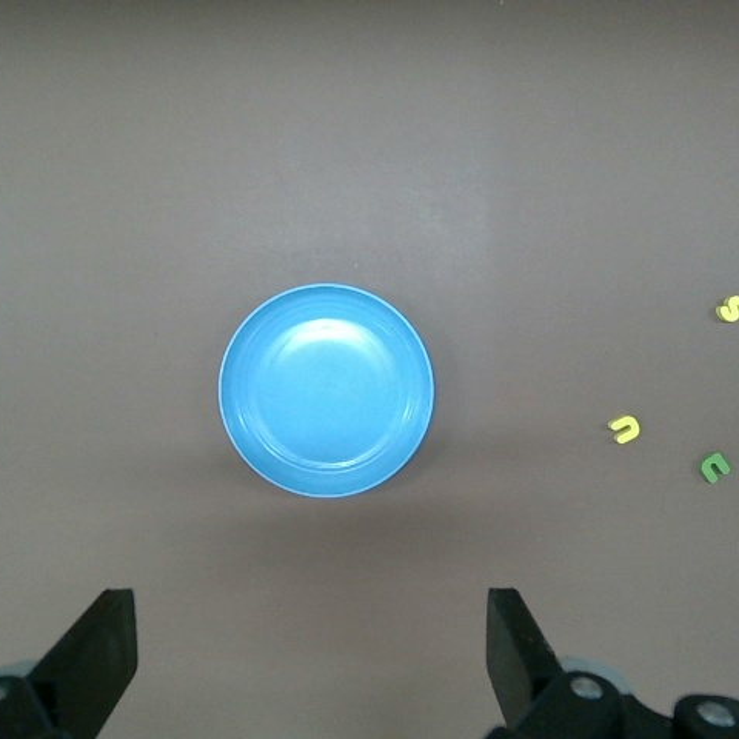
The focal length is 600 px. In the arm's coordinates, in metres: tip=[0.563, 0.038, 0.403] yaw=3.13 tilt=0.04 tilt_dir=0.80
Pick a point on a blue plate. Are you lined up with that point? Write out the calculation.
Blue plate: pixel (327, 388)
Going straight down, the gripper lands at: (352, 391)
Error right in the picture ≈ -0.024 m
Error up in the picture ≈ 0.003 m
Picture right, in the arm's axes = (cos(yaw), sin(yaw)) = (cos(3.13), sin(3.13)) = (-1.000, 0.012)
Picture up, in the arm's axes = (-sin(yaw), cos(yaw)) = (-0.012, -1.000)
Move = error right × picture right + error up × picture up = -0.024 × (-1.000, 0.012) + 0.003 × (-0.012, -1.000) = (0.024, -0.003) m
New position = tip + move = (0.563, 0.038) + (0.024, -0.003) = (0.587, 0.035) m
Length of the move = √(0.024² + (-0.003)²) = 0.024 m
Lined up (within 0.02 m)? 0.024 ≥ 0.02, so no
